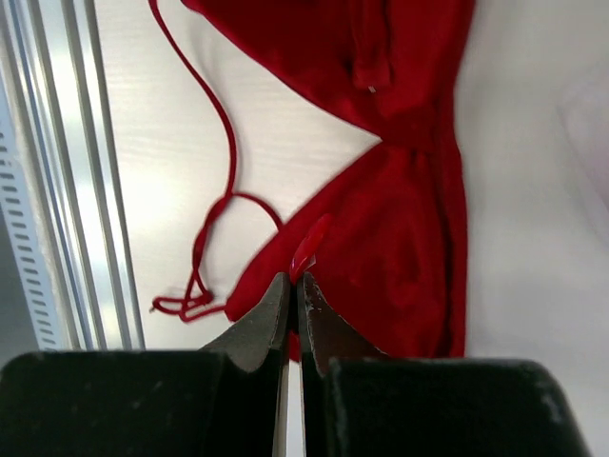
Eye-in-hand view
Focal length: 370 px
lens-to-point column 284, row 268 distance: 19.5 cm
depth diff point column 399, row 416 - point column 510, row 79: -14.8 cm
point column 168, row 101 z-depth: 24.3 cm
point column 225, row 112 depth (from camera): 23.3 cm
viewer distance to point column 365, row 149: 21.2 cm
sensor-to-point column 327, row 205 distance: 19.1 cm
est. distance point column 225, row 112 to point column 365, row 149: 9.1 cm
